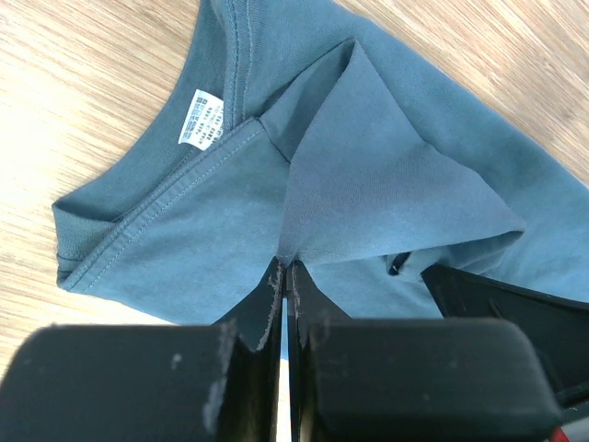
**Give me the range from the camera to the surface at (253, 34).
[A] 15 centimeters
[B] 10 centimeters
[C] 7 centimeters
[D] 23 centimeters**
A

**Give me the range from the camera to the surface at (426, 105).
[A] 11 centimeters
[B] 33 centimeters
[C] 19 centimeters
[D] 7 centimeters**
C

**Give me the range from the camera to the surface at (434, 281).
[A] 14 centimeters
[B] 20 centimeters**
B

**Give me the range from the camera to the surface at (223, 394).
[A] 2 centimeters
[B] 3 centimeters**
B

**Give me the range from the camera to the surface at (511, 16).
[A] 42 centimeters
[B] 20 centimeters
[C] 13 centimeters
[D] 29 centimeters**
B

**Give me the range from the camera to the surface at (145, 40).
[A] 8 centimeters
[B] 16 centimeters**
B

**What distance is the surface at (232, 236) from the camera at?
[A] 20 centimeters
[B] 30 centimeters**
A

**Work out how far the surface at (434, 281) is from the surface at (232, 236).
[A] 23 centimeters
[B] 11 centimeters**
B

